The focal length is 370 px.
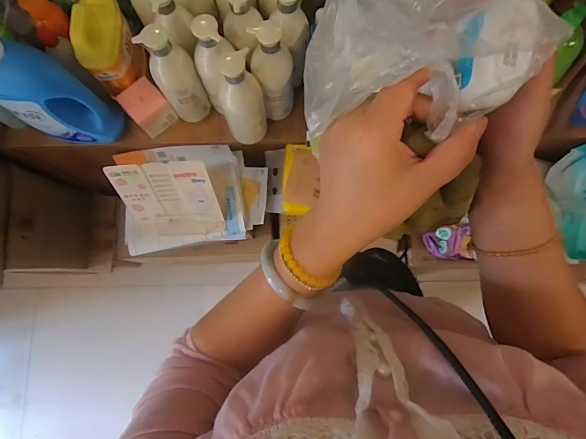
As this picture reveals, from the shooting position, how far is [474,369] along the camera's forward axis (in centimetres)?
20.5

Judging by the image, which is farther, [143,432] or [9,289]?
[9,289]

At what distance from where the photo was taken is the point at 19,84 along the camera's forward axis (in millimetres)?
625

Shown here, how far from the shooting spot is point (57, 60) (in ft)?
2.213

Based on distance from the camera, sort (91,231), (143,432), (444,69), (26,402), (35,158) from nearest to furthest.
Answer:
(444,69), (143,432), (35,158), (91,231), (26,402)

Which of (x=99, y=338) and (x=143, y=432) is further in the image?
(x=99, y=338)

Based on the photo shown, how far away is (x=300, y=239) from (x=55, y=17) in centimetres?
70.7

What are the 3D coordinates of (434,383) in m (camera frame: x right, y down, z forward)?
(0.080, 0.092, 0.208)

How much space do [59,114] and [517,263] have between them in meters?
0.782

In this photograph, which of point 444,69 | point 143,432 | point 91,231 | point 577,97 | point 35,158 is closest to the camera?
point 444,69

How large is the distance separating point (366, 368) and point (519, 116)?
0.181 metres

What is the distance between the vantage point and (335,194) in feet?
0.795

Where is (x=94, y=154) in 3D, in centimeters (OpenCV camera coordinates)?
(-52.7, -17.2, 98.4)

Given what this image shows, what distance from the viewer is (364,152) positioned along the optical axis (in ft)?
0.711

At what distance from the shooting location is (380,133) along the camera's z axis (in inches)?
8.26

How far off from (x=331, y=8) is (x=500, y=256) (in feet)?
0.746

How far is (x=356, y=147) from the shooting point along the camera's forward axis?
0.217 metres

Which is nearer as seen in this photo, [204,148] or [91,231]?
[204,148]

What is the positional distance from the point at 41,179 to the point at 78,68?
1.327 feet

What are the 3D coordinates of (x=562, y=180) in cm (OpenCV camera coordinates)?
(66.0, -9.6, 90.7)

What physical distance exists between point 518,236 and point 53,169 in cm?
104.4

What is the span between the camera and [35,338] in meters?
1.342

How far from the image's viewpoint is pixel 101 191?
3.583 ft
